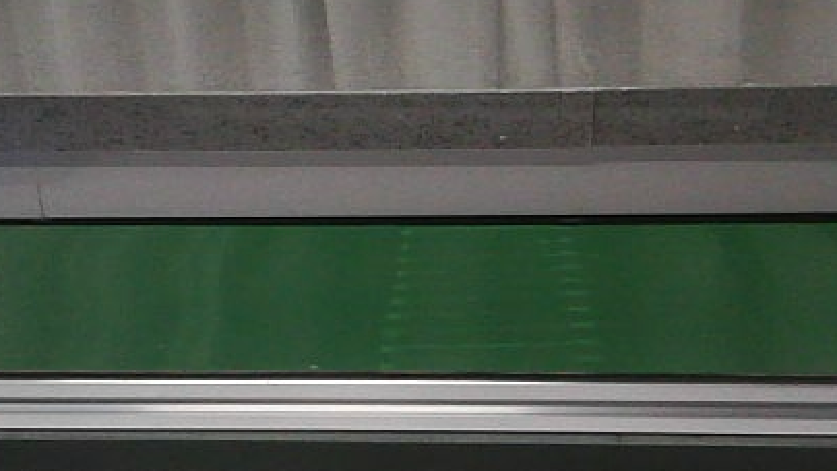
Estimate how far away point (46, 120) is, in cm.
66.3
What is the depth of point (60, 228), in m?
0.489
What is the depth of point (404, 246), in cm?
46.8
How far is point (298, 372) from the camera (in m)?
0.362
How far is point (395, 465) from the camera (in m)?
0.424
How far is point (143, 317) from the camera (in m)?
0.401
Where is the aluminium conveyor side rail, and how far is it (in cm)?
(294, 407), 36.7 cm
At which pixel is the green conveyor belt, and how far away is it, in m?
(829, 300), 0.404 m
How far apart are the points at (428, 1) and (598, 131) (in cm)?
65.2
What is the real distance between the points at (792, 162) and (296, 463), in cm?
41.7
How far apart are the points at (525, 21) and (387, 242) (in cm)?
83.9
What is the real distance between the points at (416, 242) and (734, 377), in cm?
17.4
